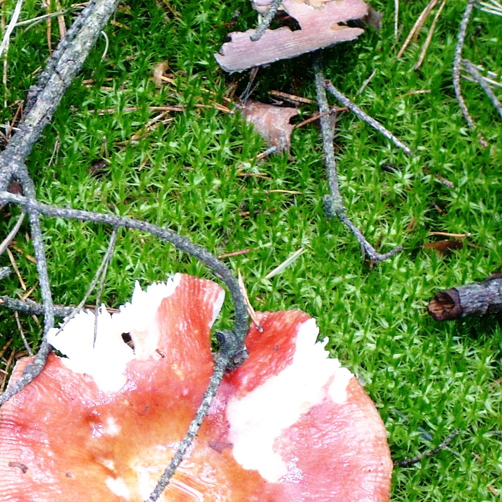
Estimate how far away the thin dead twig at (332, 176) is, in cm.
111.6
